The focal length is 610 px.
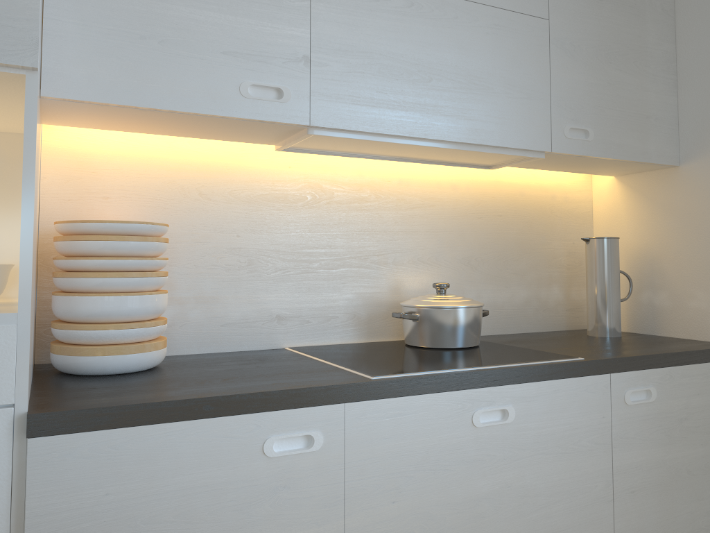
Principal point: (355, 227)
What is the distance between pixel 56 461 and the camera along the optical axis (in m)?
1.06

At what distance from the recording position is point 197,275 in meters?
1.77

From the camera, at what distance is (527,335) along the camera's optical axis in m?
2.22

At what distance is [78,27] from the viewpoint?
4.27 ft

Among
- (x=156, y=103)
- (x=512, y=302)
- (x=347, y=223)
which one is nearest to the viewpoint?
(x=156, y=103)

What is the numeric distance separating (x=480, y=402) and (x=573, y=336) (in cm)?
85

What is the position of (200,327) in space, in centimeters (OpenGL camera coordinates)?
(-44, -29, -177)

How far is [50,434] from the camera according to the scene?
106 cm

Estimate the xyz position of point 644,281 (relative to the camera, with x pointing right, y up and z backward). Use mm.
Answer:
(1071, -198, -2270)

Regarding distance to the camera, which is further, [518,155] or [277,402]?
[518,155]

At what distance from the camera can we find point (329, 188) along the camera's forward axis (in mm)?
1973

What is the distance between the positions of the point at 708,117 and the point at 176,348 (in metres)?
1.87

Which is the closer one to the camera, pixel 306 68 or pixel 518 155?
pixel 306 68

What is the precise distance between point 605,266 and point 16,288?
1.85m

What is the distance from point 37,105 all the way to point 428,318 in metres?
1.18

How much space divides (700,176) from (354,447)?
60.9 inches

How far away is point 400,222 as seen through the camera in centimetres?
208

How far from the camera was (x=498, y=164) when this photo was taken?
2.07m

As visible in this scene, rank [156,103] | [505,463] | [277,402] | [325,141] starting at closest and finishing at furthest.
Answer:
[277,402]
[156,103]
[505,463]
[325,141]

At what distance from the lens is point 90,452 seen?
1.09 metres

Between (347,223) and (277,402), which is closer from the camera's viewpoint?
(277,402)

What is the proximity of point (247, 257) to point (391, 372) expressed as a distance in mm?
625

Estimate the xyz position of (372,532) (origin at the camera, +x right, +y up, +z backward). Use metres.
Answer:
(0.04, -0.66, -1.32)
